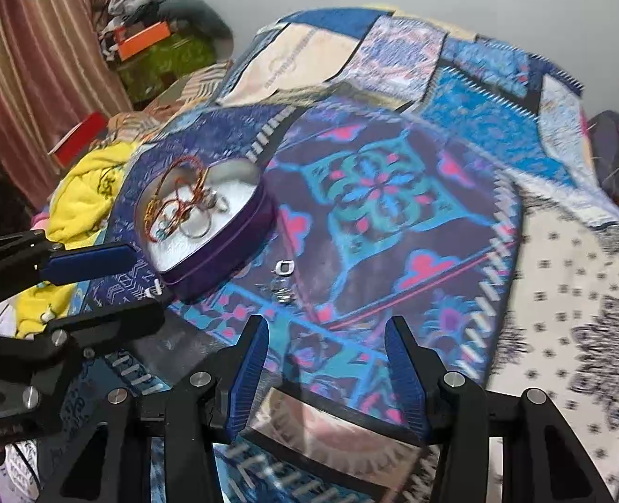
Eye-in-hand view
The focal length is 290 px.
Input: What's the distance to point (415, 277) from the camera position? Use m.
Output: 0.162
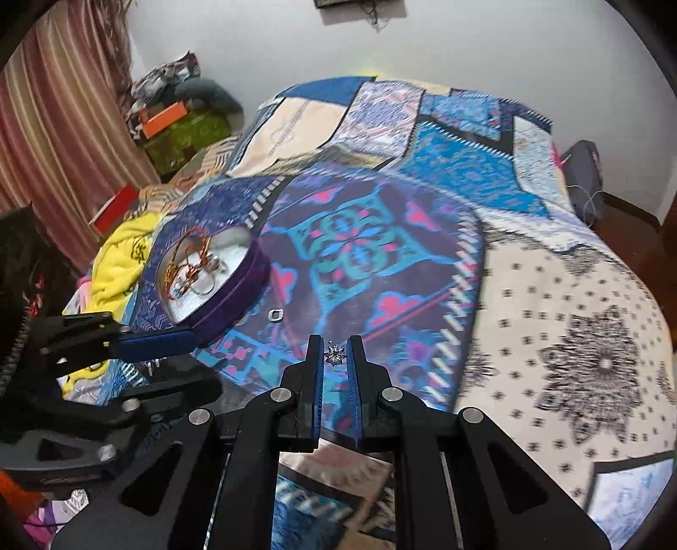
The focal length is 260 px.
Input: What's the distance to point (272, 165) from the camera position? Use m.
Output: 0.466
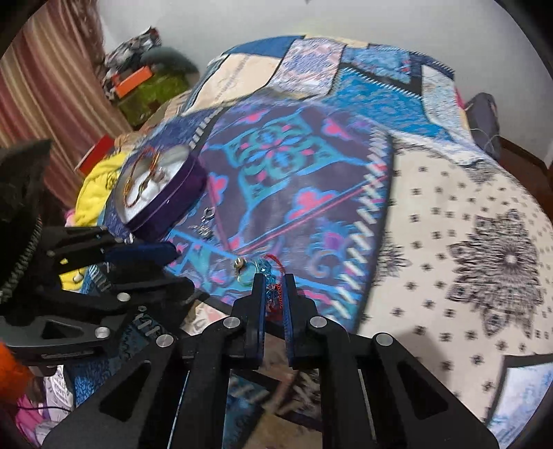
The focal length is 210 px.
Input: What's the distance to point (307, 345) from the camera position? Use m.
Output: 0.070
